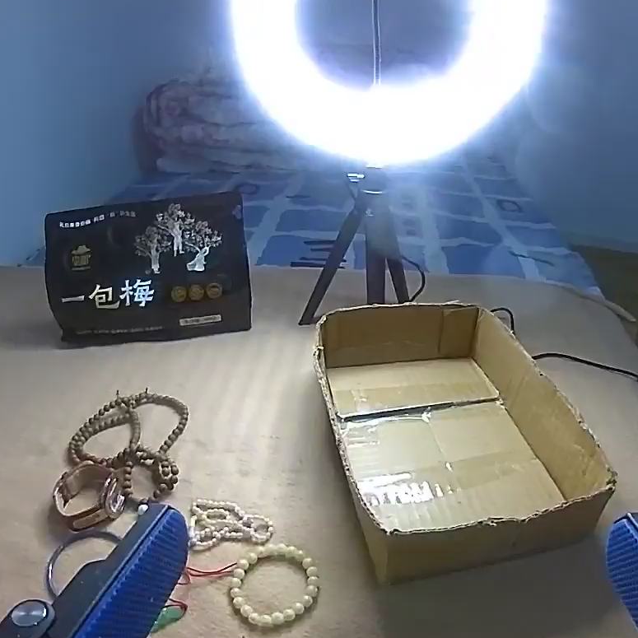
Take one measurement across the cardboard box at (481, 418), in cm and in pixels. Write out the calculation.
True size ≈ 18.5 cm
Opposite edges: (341, 457), (563, 396)
Apparent size = √((563 - 341)² + (457 - 396)²) = 230 px
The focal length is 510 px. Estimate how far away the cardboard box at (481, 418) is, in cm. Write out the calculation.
Distance from the camera = focal length × true size / apparent size = 510 × 18.5 / 230 = 41.0 cm
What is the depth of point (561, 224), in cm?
180.5
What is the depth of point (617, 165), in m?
1.654
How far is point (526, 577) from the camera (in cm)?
31.8
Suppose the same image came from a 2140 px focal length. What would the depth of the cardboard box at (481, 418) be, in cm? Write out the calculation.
Distance from the camera = focal length × true size / apparent size = 2140 × 18.5 / 230 = 172.1 cm
